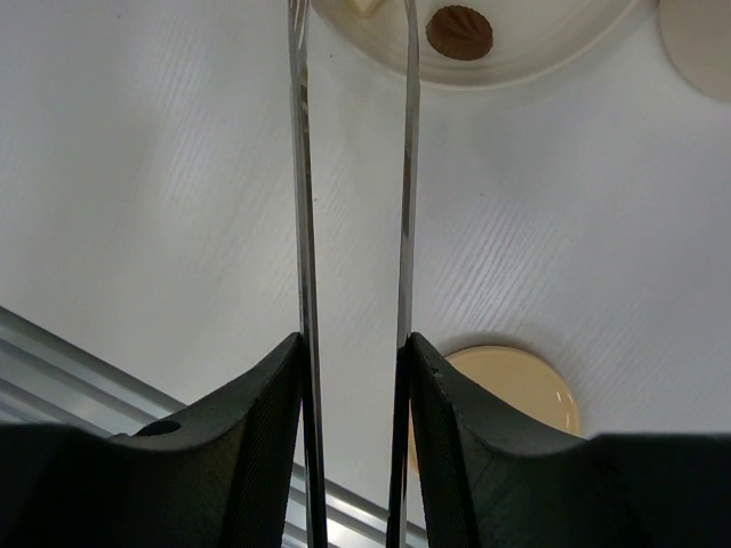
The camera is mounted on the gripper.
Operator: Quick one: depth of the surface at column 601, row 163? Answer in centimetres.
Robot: 26.0cm from the camera.
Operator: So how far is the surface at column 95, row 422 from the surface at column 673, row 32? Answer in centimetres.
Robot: My estimate is 44.2cm.
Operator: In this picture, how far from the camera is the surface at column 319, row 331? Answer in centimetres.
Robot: Approximately 29.8cm.
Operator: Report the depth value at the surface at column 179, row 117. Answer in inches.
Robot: It's about 10.6in away.
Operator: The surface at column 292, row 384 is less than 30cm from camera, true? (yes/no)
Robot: Yes
